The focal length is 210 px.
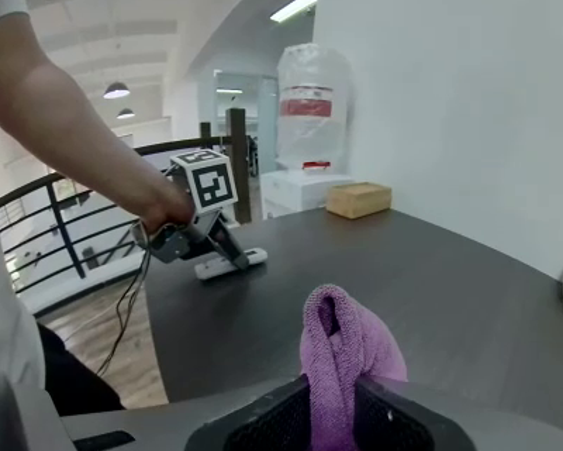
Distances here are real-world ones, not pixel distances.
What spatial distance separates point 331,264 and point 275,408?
36.2cm

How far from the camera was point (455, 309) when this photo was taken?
0.826ft

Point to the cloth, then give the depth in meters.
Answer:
(341,323), 0.093 meters

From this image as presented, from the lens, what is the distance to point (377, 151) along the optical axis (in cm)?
76.1

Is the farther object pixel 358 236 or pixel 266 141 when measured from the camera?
pixel 266 141

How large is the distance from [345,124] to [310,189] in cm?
30.9

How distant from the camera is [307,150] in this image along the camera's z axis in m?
0.785

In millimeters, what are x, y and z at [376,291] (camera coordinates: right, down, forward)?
(158, 107, 318)

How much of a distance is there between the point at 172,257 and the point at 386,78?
2.825ft

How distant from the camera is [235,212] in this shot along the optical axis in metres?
2.452

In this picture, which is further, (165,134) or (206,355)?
(165,134)

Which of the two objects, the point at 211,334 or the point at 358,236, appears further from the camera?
the point at 358,236

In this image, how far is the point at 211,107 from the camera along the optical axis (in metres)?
4.030

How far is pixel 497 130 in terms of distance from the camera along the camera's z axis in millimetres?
396

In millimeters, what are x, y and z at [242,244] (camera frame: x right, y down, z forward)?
(-92, 43, 512)

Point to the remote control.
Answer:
(211, 269)

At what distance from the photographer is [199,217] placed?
29.9 cm

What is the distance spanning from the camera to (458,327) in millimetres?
217

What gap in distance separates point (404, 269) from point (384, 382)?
36.2 cm
